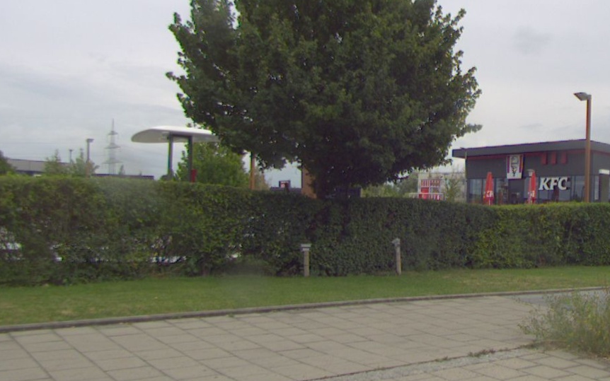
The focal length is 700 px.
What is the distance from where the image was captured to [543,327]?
7.09 m

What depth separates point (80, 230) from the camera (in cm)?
1095

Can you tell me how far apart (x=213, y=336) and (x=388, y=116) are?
19.0ft

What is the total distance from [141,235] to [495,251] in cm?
758

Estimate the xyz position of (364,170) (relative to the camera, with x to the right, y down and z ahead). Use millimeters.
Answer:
(1031, -329, 11880)

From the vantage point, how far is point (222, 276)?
1122 centimetres

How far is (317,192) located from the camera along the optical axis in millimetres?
13065

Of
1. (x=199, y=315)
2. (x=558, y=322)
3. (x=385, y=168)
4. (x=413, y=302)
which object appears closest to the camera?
(x=558, y=322)

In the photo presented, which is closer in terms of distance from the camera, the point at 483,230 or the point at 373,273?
the point at 373,273

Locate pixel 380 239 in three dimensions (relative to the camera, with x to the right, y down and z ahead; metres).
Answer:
(1.42, 0.88, 13.04)

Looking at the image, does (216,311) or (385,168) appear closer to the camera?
(216,311)

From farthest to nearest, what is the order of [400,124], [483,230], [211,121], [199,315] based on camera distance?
[483,230] > [211,121] > [400,124] > [199,315]

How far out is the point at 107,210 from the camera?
35.5 ft

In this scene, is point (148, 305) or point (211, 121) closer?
point (148, 305)

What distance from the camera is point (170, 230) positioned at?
36.9ft

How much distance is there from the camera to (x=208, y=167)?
30930 millimetres

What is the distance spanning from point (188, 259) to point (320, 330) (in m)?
4.93

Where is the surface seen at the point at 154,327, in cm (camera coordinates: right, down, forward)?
(-140, 127, 699)

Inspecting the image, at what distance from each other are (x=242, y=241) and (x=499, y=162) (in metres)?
50.2

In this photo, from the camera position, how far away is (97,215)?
1088 cm

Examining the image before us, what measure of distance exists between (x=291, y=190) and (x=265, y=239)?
91 cm

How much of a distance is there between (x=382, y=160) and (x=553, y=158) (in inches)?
1827

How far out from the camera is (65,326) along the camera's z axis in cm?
695
